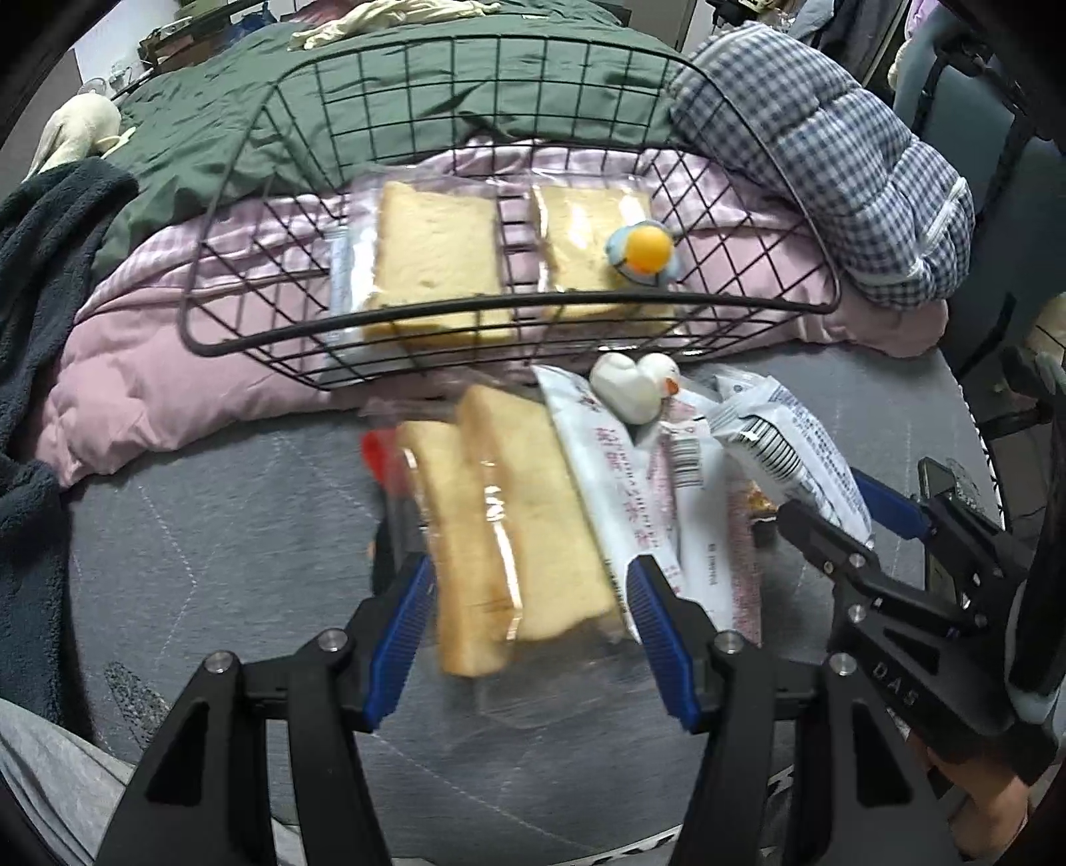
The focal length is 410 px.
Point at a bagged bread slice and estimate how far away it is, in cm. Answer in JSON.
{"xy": [564, 584], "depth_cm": 17.5}
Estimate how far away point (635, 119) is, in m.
0.258
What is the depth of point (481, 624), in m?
0.160
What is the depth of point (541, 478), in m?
0.189
